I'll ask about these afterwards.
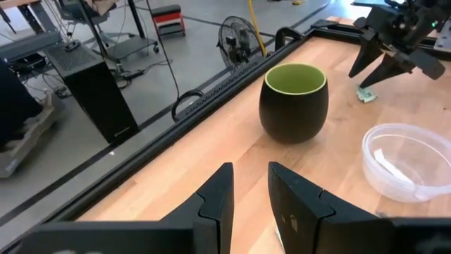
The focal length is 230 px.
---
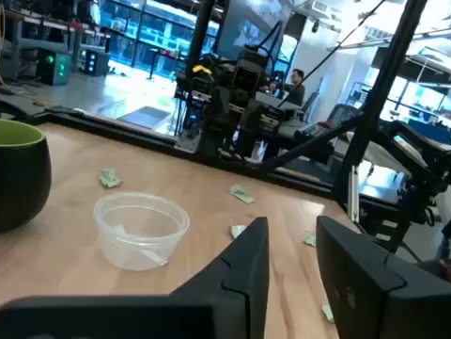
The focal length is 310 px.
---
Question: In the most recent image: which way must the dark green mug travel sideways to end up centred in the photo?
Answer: Right

